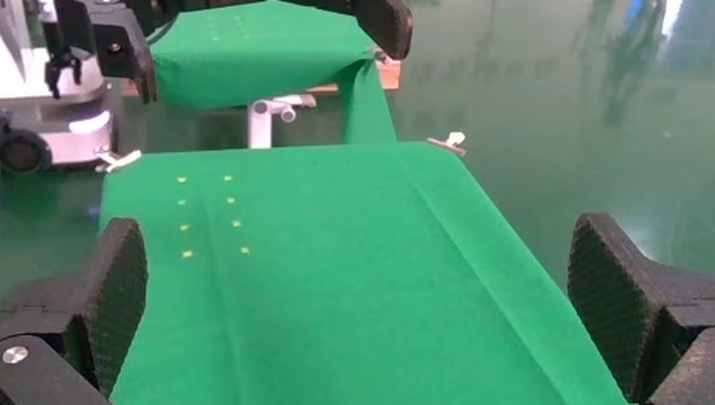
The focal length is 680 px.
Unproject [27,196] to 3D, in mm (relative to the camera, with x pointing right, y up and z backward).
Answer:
(-988, 18, -1960)

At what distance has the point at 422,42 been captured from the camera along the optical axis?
327.7cm

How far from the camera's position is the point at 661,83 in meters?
2.971

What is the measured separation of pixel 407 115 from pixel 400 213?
1.713 metres

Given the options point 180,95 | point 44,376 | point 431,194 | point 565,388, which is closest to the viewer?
point 44,376

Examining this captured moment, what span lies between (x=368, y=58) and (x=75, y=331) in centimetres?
152.2

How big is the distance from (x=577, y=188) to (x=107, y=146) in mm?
1539

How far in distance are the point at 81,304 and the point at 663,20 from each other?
3.968 m

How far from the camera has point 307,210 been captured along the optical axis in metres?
0.992

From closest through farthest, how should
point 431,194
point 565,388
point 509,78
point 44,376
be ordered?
point 44,376, point 565,388, point 431,194, point 509,78

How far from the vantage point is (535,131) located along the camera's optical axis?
258.0 centimetres

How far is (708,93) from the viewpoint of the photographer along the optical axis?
2.885m

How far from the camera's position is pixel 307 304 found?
2.682 ft

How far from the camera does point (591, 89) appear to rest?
9.507 feet

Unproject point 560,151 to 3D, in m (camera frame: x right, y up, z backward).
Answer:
(0.723, 0.184, -2.468)

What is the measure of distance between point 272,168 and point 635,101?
2.172m

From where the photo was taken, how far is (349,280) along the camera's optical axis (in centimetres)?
86.5

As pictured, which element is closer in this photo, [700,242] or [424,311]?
[424,311]

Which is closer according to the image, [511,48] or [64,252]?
[64,252]

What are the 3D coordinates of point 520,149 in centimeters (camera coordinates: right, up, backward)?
(57.8, 18.9, -246.1)

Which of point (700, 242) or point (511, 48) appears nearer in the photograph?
point (700, 242)

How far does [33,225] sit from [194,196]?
3.509 feet

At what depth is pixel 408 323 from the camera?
0.802 metres
